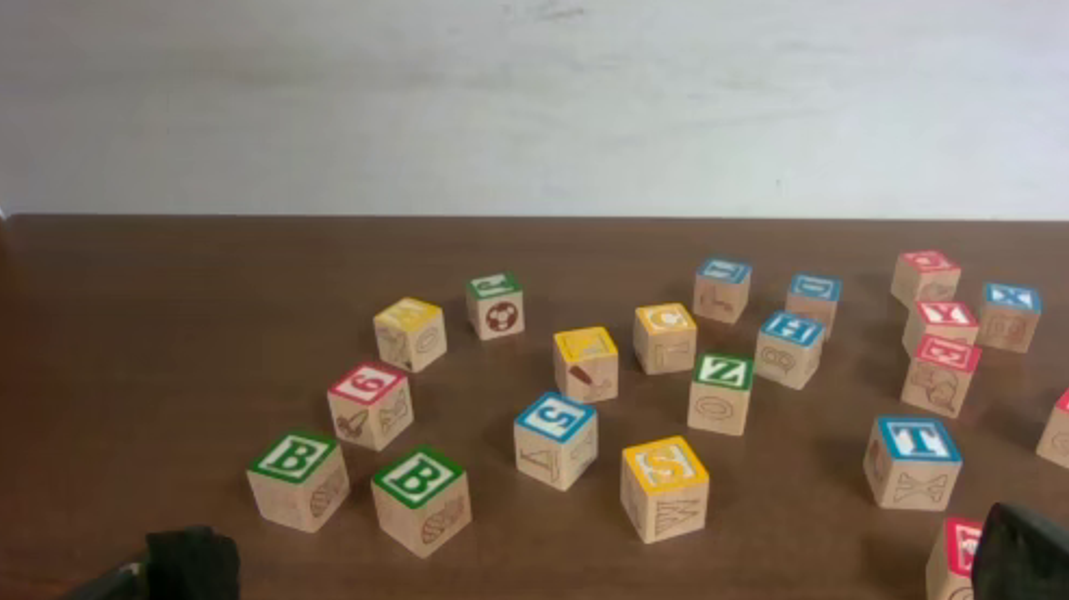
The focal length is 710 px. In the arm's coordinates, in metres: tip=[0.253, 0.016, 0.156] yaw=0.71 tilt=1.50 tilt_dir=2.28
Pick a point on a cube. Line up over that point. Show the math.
Cube: at (295, 475)
Where the gripper would land: below the picture
Offset right in the picture: about -0.125 m
Offset up in the picture: about 0.161 m
Picture right, in the arm's axes = (cos(yaw), sin(yaw)) = (cos(0.71), sin(0.71)) = (0.758, 0.652)
Picture up, in the arm's axes = (-sin(yaw), cos(yaw)) = (-0.652, 0.758)
Move = offset right * picture right + offset up * picture up = -0.125 * (0.758, 0.652) + 0.161 * (-0.652, 0.758) = (-0.200, 0.041) m
Target = tip + move = (0.253, 0.016) + (-0.200, 0.041) = (0.053, 0.057) m
Length of the move = sqrt((-0.200)^2 + 0.041^2) = 0.204 m
Lined up before moving (within 0.02 m)? 0.204 >= 0.02, so no
